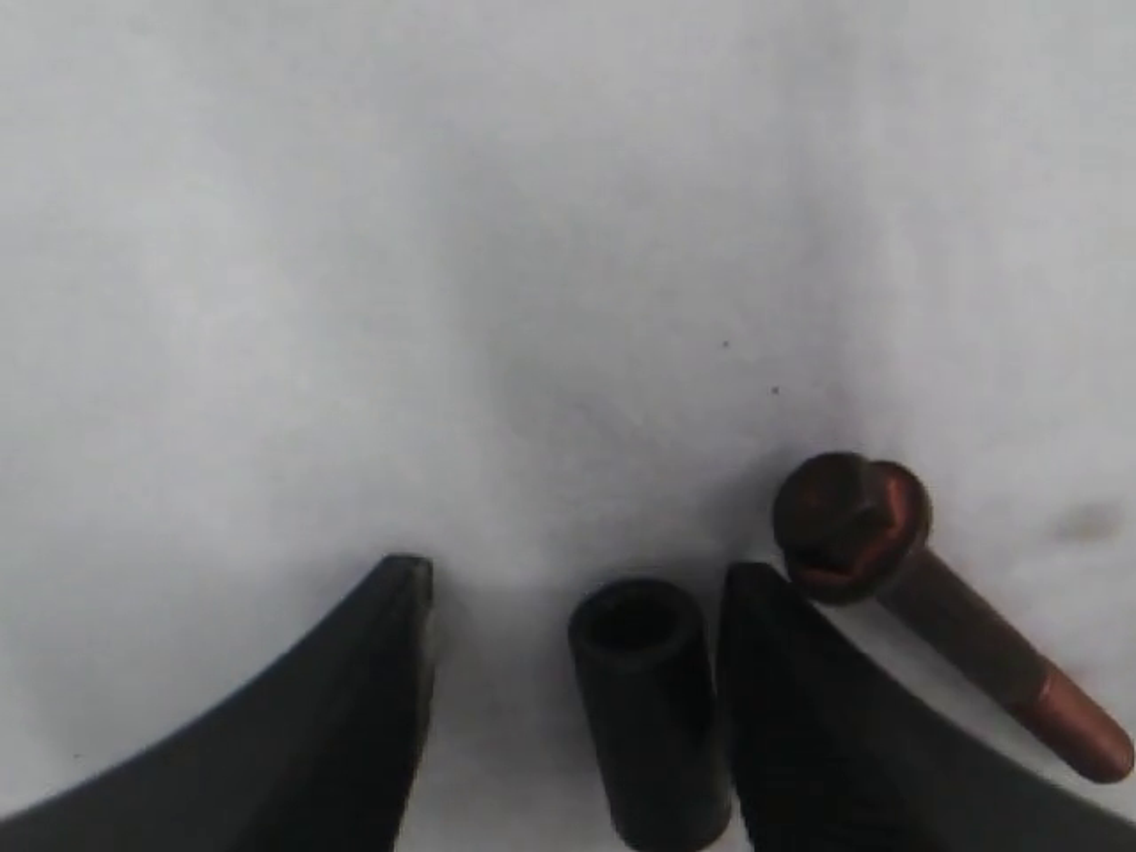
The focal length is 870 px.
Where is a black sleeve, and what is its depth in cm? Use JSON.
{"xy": [648, 710], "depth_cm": 11.3}
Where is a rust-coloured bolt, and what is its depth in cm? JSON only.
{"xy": [943, 611], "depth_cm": 11.5}
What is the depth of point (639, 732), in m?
0.115
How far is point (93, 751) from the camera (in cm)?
13.2
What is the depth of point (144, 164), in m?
0.103
